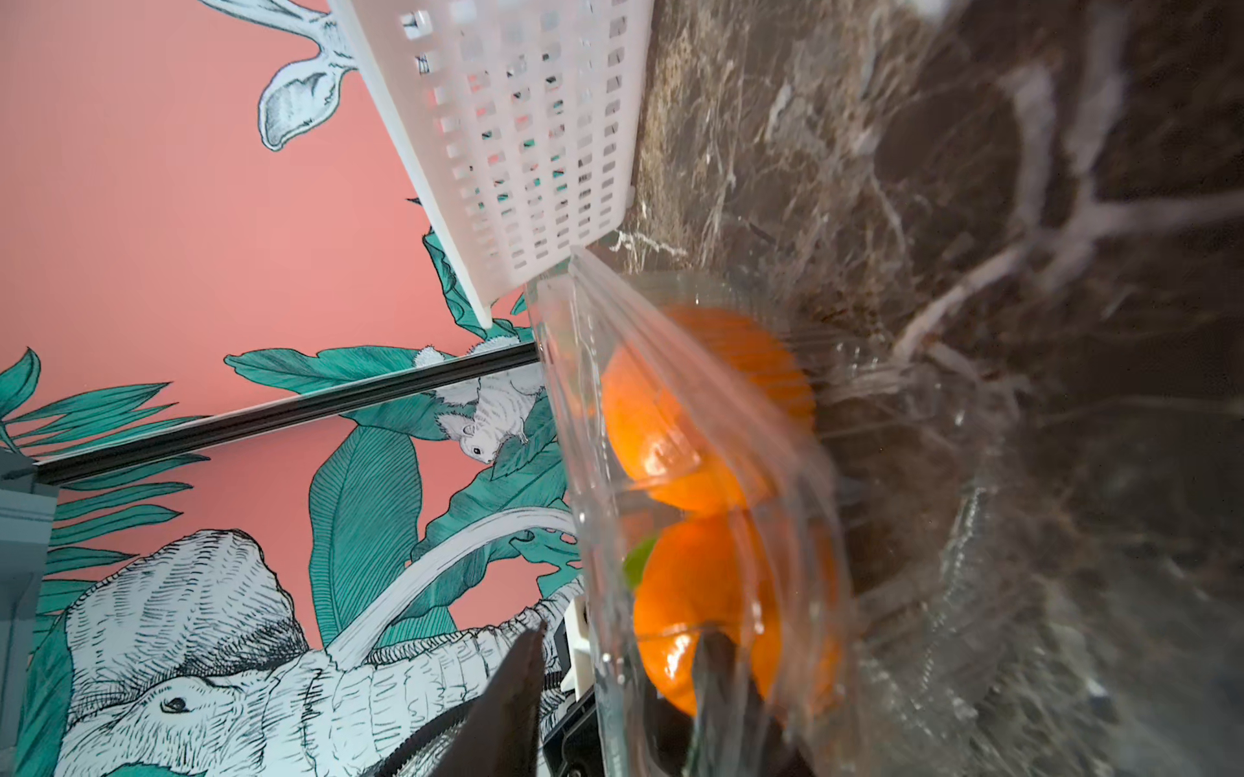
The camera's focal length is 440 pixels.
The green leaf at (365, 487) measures seven inches across.
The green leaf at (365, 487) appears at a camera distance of thirty-one inches.
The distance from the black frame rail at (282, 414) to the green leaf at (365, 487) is eight inches.
